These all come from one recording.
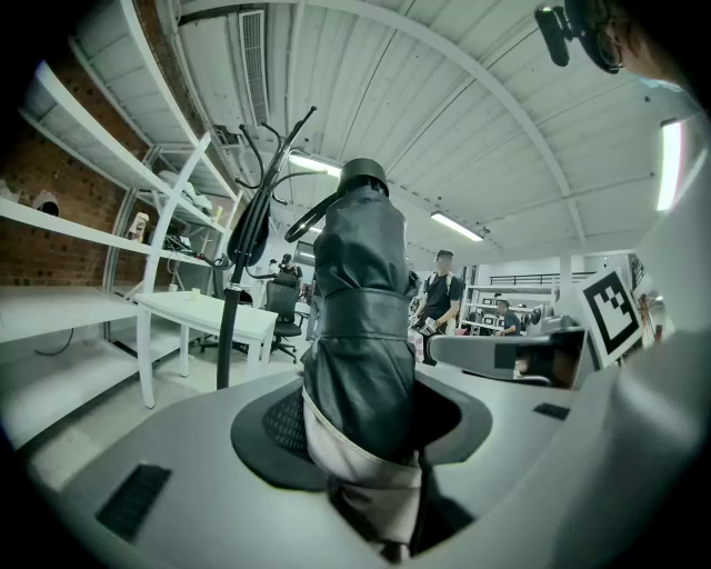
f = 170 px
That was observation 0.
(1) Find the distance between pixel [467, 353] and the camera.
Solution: 0.4 feet or so.
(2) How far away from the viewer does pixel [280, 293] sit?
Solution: Looks like 7.6 feet.
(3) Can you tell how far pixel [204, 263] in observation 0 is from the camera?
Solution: Maybe 4.7 feet.
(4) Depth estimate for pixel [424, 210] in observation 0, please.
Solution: Its depth is about 9.4 feet.
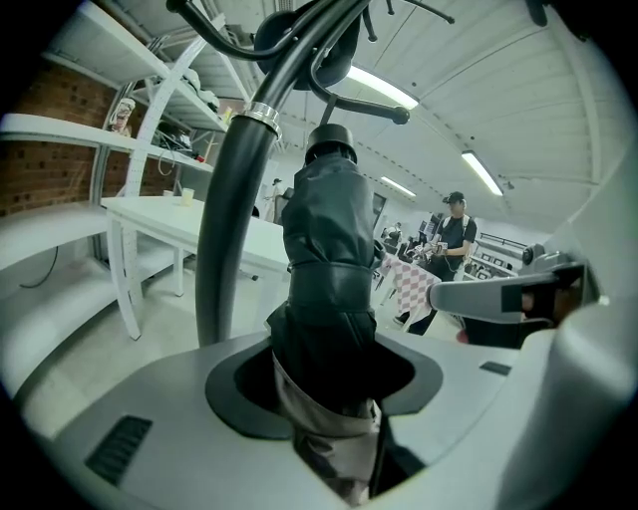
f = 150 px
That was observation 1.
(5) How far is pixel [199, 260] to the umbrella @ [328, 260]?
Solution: Approximately 0.4 feet.
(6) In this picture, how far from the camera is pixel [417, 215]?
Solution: Depth: 15.3 feet.
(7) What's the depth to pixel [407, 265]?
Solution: It's 4.0 feet away.
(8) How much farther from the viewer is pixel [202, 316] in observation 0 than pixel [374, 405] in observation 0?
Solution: Around 2.0 feet, I think.
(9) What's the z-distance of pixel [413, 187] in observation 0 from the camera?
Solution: The depth is 7.8 feet.
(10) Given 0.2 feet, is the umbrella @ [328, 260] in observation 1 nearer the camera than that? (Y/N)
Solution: N.
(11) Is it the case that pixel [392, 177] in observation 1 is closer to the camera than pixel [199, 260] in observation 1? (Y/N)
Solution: N.
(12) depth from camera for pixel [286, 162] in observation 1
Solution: Close to 14.5 feet.
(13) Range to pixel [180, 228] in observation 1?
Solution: Looks like 1.1 feet.
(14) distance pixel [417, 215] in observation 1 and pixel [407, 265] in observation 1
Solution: Best guess: 14.8 feet.
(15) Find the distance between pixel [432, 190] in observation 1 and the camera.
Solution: Roughly 11.7 feet.
